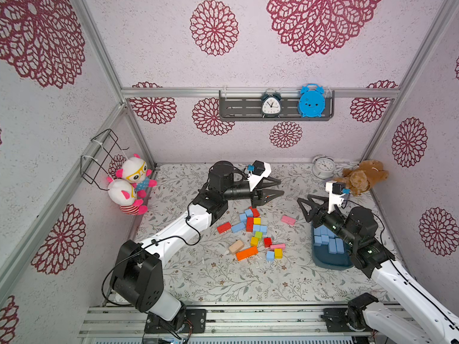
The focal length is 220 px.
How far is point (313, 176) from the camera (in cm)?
119.0
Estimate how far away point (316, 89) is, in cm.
90.8
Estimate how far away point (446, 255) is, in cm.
76.5
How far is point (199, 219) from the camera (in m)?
0.553
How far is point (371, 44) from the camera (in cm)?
82.5
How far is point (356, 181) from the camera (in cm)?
97.1
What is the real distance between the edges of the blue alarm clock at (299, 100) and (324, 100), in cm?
10.2
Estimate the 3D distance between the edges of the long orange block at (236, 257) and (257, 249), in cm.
9.1
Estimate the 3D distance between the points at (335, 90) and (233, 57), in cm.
44.0
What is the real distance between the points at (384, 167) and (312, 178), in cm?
34.8
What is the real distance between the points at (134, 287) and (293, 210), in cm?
75.4
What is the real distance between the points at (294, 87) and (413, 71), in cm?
45.8
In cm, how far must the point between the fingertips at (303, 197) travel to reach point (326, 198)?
7.1
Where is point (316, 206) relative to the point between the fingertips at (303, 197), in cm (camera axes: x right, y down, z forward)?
1.7, 2.4, -8.7
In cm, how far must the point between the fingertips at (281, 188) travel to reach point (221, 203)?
20.1
